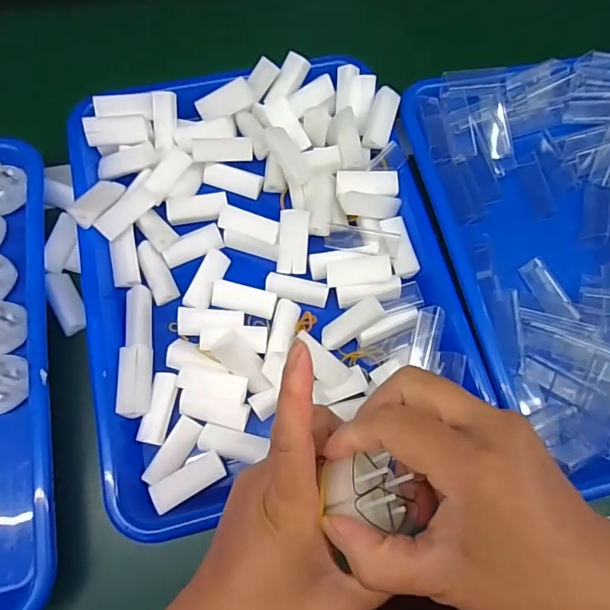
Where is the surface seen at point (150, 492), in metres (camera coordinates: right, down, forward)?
(-0.094, 0.114, 0.286)

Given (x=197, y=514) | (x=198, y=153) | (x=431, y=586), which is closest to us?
(x=431, y=586)

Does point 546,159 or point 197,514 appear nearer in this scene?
point 197,514

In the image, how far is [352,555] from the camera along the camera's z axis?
0.189 metres

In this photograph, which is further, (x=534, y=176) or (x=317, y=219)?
(x=534, y=176)

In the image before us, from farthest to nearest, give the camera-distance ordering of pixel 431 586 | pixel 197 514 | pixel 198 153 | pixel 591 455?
pixel 198 153
pixel 591 455
pixel 197 514
pixel 431 586

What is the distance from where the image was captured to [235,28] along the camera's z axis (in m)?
1.073

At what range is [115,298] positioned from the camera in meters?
0.336

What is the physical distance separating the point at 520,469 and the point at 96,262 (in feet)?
0.944

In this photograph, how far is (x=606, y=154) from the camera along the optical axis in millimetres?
383

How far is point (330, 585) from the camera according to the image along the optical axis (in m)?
0.207

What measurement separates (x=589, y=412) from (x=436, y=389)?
0.619 feet

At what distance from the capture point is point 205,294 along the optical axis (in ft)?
1.122

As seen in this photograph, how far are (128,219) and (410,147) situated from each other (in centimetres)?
22.3

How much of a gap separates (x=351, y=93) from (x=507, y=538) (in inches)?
13.01

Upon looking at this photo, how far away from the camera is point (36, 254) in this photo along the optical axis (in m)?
0.331

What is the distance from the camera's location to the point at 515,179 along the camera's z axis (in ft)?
1.250

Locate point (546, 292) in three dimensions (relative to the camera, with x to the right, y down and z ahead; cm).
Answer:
(18.0, -0.9, 35.2)

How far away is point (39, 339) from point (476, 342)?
29.0 centimetres

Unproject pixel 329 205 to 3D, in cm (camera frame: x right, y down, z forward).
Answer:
(1.8, -7.5, 35.3)

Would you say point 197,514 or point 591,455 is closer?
point 197,514

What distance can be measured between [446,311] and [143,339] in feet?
0.690

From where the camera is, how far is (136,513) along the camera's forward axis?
280 mm
